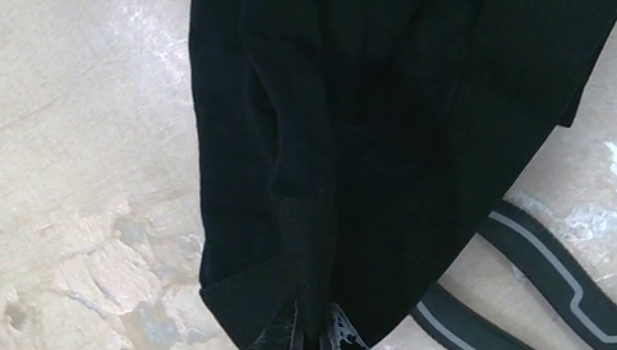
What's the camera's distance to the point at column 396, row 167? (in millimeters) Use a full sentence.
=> In this image, the depth of the point at column 396, row 167 is roughly 189mm.
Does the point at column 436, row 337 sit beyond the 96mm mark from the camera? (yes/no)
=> yes
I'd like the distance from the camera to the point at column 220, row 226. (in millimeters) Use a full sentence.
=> The z-distance from the camera to the point at column 220, row 226 is 200mm.
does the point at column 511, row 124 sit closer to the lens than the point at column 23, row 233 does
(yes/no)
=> yes
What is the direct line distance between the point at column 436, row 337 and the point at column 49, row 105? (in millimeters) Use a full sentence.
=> The point at column 436, row 337 and the point at column 49, row 105 sit about 196mm from each other.
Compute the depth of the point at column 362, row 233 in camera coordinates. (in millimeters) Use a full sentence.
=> The point at column 362, row 233 appears at a camera distance of 188mm.
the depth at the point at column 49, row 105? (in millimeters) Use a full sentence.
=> Relative to the camera, the point at column 49, row 105 sits at a depth of 253mm.
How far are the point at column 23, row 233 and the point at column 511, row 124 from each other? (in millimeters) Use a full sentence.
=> Between the point at column 23, row 233 and the point at column 511, row 124, the distance is 224mm.
